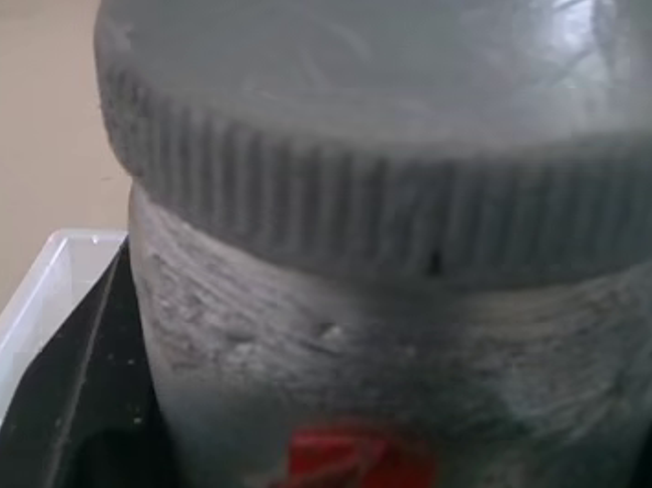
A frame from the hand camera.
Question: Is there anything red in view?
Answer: Yes, there is a red patch near the bottom of the picture.

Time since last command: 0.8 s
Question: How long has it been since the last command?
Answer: It has been 0.8 seconds since the last command.

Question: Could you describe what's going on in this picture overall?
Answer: A cloudy, scuffed container with a ridged grey screw-on lid fills most of the view, with a red patch visible low on its body. Behind it on the left are something black and the edge of a clear or whitish plastic bin, against a plain beige surface. The picture is a little blurry.

Question: What's the as-the-crow-flies distance from pixel 608,277 to the jar located at 397,378 in centimeters?
Answer: 1.9 centimeters

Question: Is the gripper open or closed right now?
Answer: Can't tell; it isn't clearly visible.

